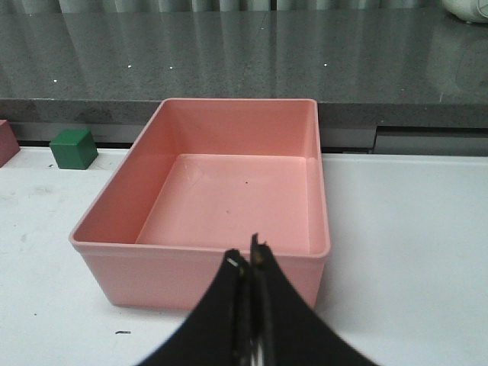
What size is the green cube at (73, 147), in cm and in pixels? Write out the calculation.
True span ≈ 6.5 cm
Edges: (73, 130), (73, 168)
Span in pixels = 168 - 130 = 38 px
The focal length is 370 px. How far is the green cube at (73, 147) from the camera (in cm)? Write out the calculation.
Distance = focal length · true span / span in pixels = 370 · 6.5 / 38 = 63.3 cm
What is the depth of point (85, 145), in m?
0.63
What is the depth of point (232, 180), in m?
0.58
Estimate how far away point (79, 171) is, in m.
0.63
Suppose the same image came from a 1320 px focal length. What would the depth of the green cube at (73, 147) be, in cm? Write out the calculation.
Distance = focal length · true span / span in pixels = 1320 · 6.5 / 38 = 225.8 cm
